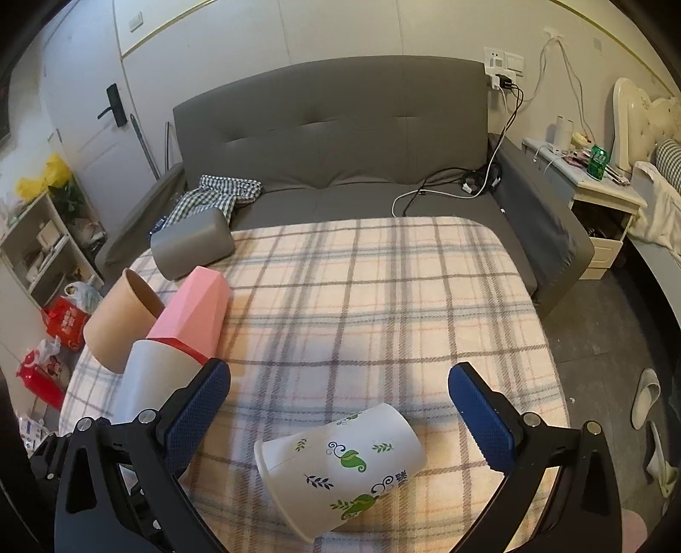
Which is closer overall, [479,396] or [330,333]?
[479,396]

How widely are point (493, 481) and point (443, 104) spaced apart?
897 millimetres

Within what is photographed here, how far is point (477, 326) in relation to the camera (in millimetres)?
214

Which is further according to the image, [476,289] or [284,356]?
[476,289]

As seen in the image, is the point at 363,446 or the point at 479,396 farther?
the point at 363,446

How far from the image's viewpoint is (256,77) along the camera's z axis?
0.639 m

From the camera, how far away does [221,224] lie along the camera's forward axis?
0.294 meters

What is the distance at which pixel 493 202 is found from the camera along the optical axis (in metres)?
0.701

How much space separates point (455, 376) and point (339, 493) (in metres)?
0.078

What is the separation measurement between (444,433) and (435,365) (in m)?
0.057

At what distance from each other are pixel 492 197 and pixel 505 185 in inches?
3.01

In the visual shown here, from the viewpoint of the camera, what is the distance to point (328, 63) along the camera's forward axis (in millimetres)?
598

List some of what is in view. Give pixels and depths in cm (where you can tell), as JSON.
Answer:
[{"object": "bedside cabinet", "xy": [605, 204]}, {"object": "grey cushion", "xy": [192, 247], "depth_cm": 28.4}, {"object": "grey sofa", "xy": [341, 141], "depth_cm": 76.3}, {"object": "plaid-covered table", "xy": [383, 298], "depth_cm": 25.2}, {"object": "white paper cup", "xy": [341, 468], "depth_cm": 10.4}]

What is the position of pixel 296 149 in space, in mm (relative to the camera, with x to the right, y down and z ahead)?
(-148, -462, 797)

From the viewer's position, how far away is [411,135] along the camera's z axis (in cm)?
71.9

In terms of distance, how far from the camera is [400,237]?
31.1 cm

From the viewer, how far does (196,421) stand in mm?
73

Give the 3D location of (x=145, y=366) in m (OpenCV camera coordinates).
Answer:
(-0.144, 0.060, 0.148)
